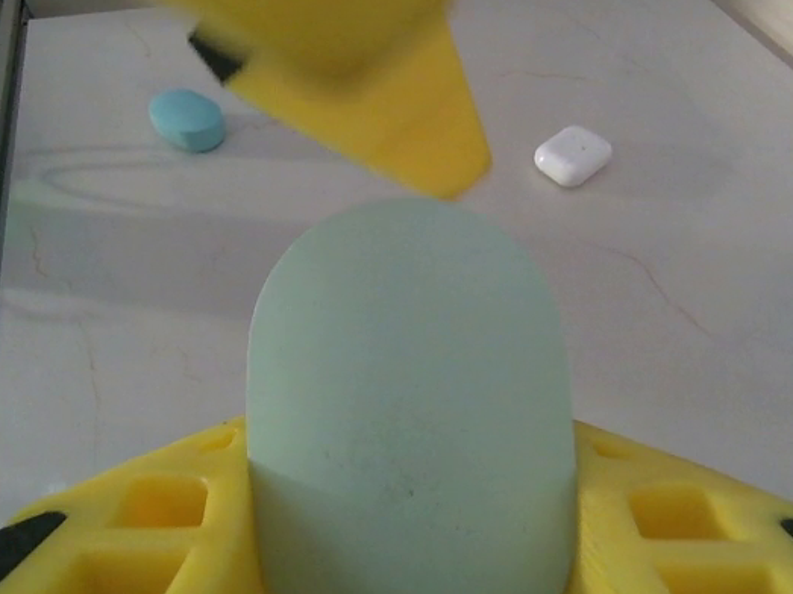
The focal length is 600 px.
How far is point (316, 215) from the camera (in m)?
0.422
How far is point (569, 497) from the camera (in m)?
0.069
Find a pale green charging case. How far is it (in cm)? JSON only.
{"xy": [408, 390], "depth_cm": 7.1}
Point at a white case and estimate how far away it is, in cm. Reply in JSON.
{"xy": [573, 156], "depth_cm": 45.2}
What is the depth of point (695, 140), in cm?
50.9
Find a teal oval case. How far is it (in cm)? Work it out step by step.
Pixel: (185, 120)
Opposite edges: (151, 102), (225, 139)
Span in pixels = √((225 − 151)² + (139 − 102)²) = 83 px
Actual span ≈ 6.1 cm
Depth = focal length × actual span ÷ span in pixels = 600 × 6.1 ÷ 83 = 44.1 cm
